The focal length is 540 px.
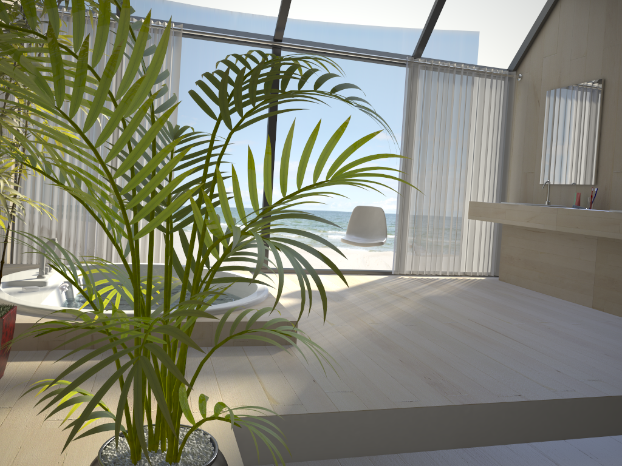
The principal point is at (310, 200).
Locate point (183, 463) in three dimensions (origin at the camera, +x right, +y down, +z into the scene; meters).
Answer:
(-0.26, 0.54, 1.10)

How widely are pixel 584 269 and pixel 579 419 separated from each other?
2.37m

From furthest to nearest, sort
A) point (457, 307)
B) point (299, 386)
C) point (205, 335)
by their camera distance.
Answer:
point (457, 307) > point (205, 335) > point (299, 386)

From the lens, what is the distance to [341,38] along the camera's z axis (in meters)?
15.3

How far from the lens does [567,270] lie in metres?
4.50

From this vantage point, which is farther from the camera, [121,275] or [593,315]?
[593,315]

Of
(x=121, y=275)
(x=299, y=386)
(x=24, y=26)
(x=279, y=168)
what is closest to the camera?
(x=121, y=275)

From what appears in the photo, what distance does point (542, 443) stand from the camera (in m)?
2.18

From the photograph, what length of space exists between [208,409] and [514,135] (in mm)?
4553

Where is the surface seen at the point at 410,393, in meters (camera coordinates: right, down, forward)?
(0.41, 0.78, 2.18)

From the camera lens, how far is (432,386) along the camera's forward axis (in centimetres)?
227

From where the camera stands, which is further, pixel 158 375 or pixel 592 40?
pixel 592 40

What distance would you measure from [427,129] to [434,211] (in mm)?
795

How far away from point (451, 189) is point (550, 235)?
39.5 inches

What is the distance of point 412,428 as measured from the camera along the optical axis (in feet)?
6.67

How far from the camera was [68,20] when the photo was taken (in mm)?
4302

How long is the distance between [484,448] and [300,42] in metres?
3.80

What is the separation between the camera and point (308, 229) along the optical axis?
1542 centimetres

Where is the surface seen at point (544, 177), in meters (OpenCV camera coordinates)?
(2.16, -0.22, 4.98)

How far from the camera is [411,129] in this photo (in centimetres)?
516

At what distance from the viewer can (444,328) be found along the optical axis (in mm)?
3283

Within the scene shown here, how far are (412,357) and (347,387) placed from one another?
0.57 m

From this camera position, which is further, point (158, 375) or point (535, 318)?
point (535, 318)
